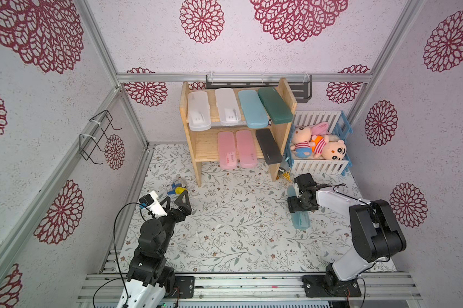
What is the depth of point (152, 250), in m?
0.55
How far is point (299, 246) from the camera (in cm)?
85.4
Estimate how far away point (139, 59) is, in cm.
90.3
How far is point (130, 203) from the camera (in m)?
0.56
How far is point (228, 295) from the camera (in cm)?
74.9
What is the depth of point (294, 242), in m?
0.86
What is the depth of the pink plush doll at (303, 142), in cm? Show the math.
Actual size ≈ 16.9 cm
Opposite edges: (303, 126), (303, 157)
Apparent size = 157 - 126 = 31 px
Focal length ≈ 200 px
Distance from the camera = focal length * actual size / apparent size = 200 * 16.9 / 31 = 109.0 cm
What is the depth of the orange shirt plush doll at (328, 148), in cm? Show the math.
Actual size ≈ 12.6 cm
Opposite edges: (328, 136), (328, 160)
Apparent size = 160 - 136 = 24 px
Distance from the camera = focal length * actual size / apparent size = 200 * 12.6 / 24 = 105.0 cm
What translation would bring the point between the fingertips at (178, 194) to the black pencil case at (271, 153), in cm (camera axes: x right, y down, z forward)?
37.0, -15.8, 13.9
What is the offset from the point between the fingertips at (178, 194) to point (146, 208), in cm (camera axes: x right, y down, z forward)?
-6.4, 2.2, -12.8
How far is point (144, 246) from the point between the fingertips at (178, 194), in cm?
23.2
